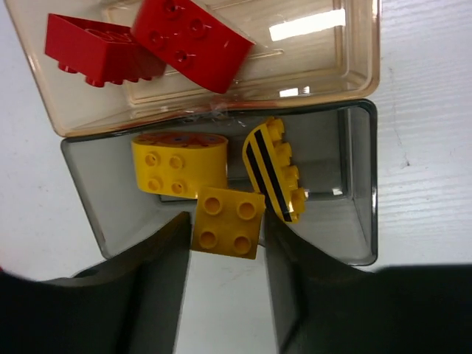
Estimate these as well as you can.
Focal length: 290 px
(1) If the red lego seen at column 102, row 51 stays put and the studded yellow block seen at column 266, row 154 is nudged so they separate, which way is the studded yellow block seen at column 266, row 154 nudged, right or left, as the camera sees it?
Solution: right
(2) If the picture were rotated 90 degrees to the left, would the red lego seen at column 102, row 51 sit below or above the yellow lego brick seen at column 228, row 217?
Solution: below
